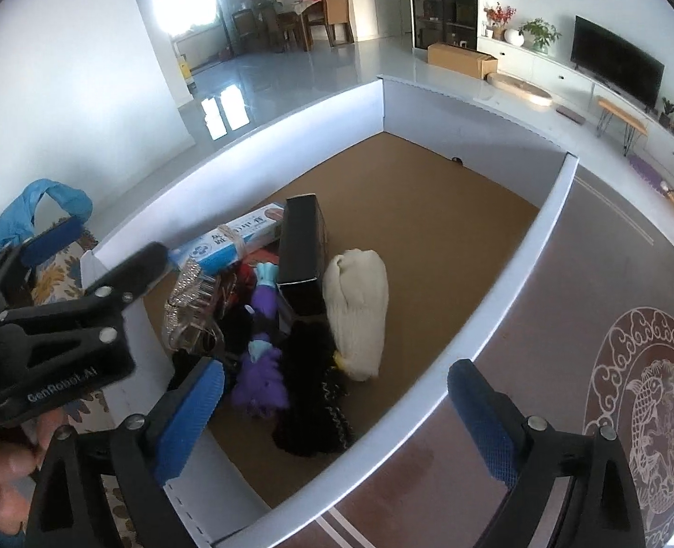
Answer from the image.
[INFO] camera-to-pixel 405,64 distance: 84.0 in.
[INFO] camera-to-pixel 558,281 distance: 9.4 in.
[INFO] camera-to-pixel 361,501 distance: 6.4 in.
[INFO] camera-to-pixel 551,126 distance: 55.3 in.
